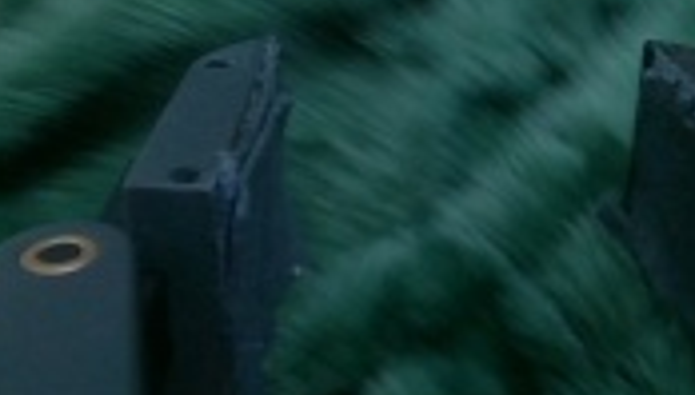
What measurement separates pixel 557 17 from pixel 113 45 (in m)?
0.07

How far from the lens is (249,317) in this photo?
3.26 inches

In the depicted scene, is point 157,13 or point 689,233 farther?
point 157,13

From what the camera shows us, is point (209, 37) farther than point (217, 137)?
Yes

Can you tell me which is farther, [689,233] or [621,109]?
[621,109]

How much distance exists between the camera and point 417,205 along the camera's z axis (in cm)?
10.6

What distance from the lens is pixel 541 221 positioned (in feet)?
0.33

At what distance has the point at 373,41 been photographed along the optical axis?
124mm

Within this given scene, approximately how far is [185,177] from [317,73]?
0.157ft

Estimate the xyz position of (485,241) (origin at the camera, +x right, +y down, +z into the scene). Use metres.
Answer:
(0.016, 0.005, 0.099)

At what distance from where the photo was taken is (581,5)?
0.13 metres

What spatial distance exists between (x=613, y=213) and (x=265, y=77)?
0.04m

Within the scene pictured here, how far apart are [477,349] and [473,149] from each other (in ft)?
0.09

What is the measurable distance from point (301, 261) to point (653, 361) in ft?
0.13

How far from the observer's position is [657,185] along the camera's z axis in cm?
9.4

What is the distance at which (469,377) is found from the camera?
0.09 m

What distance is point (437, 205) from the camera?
0.10 m

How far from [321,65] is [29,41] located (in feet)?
0.12

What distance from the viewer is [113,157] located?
107 mm

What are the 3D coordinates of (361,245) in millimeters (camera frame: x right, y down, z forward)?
(2, 5, 103)

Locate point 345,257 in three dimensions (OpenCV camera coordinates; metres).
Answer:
(0.000, 0.007, 0.102)
